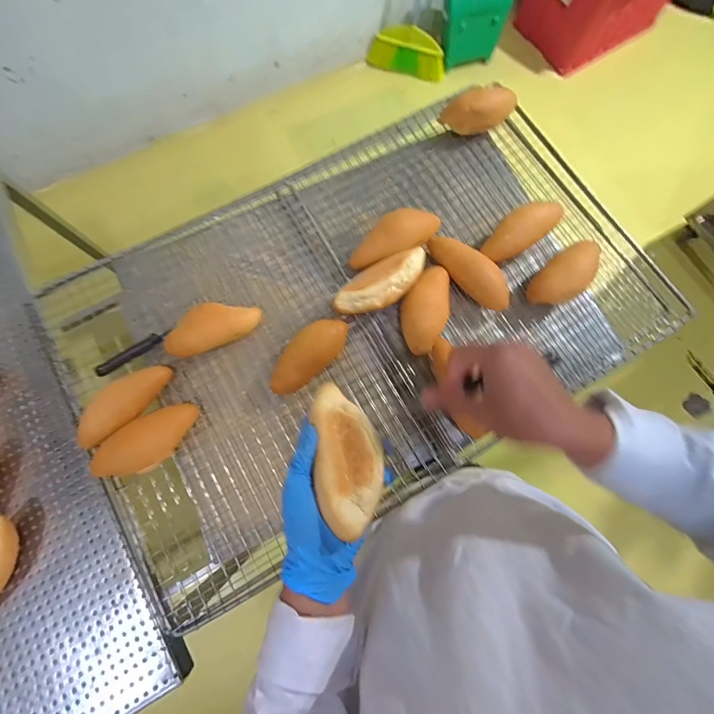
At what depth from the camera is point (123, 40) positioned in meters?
1.35

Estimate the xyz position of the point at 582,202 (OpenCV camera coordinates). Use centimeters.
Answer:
(38.6, -26.5, 62.2)

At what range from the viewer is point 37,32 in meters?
1.20

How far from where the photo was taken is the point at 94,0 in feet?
4.04

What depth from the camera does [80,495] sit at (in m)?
0.52

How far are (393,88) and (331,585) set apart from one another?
1.97 meters

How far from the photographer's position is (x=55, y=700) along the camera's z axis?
47.5 centimetres

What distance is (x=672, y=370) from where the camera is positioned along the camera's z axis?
147.9 centimetres

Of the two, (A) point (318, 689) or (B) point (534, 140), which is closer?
(A) point (318, 689)

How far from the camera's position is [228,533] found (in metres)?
0.51

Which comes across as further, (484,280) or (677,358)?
(677,358)

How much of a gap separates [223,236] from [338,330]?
0.28 metres

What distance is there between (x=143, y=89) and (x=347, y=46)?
900 millimetres

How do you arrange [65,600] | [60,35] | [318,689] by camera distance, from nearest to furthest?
[318,689]
[65,600]
[60,35]

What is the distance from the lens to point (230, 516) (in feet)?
1.67

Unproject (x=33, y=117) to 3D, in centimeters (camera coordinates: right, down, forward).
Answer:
(-118.7, -87.8, 133.2)

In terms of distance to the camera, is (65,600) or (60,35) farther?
(60,35)

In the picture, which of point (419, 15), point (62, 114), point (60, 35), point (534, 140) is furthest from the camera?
point (419, 15)

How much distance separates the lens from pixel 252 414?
21.25 inches

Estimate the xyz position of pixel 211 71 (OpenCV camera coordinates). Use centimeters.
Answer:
(-61.5, -121.0, 153.9)

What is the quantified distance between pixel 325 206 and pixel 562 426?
0.51 meters

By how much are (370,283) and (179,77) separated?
1.60 metres

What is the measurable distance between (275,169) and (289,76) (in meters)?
0.41
